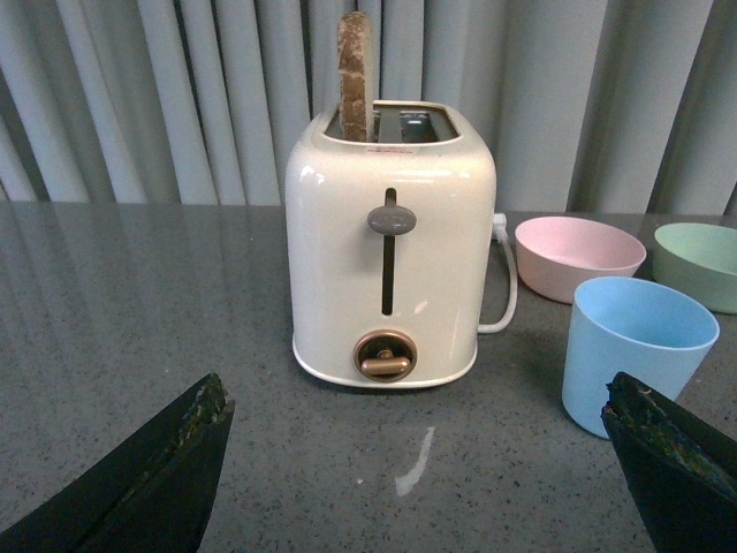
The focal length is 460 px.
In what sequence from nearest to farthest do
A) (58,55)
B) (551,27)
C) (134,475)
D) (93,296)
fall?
1. (134,475)
2. (93,296)
3. (551,27)
4. (58,55)

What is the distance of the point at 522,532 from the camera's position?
9.19 inches

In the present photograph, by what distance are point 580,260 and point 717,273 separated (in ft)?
0.40

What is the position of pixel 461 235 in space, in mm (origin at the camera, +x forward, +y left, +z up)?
(261, -53, 27)

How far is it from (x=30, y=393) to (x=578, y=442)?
370mm

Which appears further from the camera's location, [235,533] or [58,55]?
[58,55]

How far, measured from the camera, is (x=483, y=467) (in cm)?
26.8

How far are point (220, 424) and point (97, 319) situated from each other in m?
0.37

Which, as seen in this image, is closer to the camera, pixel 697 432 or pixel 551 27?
pixel 697 432

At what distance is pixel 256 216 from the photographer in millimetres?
615

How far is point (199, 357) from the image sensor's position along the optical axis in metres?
0.35

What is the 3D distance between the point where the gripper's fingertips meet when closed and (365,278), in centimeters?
16.7

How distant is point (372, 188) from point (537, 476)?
7.41 inches

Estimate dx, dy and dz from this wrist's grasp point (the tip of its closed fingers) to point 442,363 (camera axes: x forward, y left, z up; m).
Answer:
(0.201, -0.040, -0.031)

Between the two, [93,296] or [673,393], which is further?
[93,296]

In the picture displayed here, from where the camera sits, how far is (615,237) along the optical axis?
46.2cm

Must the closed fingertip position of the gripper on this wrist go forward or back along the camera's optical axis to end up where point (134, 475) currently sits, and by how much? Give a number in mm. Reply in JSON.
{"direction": "back", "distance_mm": 33}

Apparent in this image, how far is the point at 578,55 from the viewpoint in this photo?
0.53 meters

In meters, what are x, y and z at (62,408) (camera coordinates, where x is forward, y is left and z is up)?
(0.306, 0.205, -0.084)

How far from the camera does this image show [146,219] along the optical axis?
1.985 feet

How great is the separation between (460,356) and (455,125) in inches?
6.36

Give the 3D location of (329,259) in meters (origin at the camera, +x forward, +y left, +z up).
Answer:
(0.265, 0.022, 0.013)

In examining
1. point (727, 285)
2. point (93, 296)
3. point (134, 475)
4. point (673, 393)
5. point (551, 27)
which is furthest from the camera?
point (551, 27)

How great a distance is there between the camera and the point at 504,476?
0.26 m

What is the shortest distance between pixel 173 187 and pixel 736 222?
2.585 feet

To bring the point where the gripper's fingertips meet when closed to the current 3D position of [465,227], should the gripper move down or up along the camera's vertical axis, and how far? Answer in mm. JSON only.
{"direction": "up", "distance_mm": 53}

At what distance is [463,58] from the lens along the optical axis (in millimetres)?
542
